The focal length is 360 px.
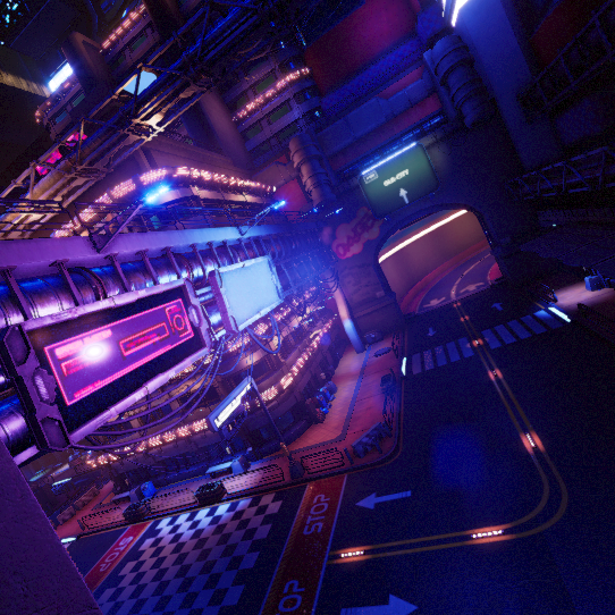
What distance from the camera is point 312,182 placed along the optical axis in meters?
39.9

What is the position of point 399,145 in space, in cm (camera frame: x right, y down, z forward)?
(1063, -1878, 4271)

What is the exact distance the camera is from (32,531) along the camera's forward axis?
239 inches

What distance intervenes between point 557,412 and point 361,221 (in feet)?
97.3

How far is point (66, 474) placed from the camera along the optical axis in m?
52.7

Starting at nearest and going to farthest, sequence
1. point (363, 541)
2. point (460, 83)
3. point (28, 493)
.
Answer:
1. point (28, 493)
2. point (363, 541)
3. point (460, 83)

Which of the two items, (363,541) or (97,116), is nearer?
(363,541)

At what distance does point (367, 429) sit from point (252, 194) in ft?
93.6

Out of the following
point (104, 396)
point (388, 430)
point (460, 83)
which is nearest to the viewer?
point (104, 396)

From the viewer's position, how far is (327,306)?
49.1m

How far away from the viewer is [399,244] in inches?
2470

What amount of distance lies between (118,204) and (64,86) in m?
66.8

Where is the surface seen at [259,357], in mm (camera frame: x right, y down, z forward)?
(-3826, 3941, 28227)

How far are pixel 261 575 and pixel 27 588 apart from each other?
46.1 ft

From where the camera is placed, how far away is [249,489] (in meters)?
24.7

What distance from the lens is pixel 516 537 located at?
13.5 meters

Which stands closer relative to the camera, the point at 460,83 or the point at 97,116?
the point at 97,116

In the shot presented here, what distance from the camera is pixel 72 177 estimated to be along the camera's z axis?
23.7 meters

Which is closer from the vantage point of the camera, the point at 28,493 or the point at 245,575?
the point at 28,493

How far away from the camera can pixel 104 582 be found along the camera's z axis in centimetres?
2214

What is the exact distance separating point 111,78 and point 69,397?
220 ft

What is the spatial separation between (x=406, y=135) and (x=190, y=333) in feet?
128

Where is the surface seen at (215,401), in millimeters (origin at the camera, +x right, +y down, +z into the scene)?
(-7492, 7524, 28877)
